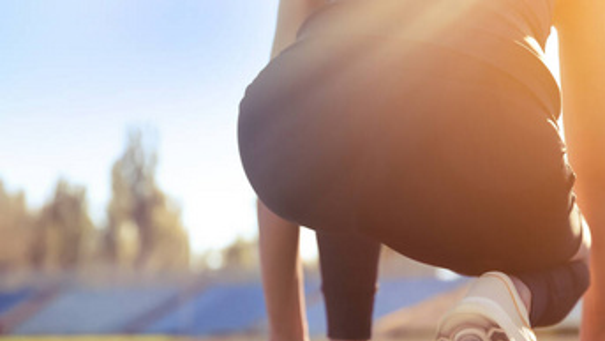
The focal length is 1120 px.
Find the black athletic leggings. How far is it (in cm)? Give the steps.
Pixel: (411, 170)
Edges: (246, 99), (581, 241)
Span in pixels = √((581 - 246)² + (241 - 99)²) = 364 px
Actual span ≈ 40.3 cm
Depth = focal length · actual span / span in pixels = 1120 · 40.3 / 364 = 124.0 cm
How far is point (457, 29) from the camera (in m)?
1.227
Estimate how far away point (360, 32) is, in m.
1.222
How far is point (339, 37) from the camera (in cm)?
122.2
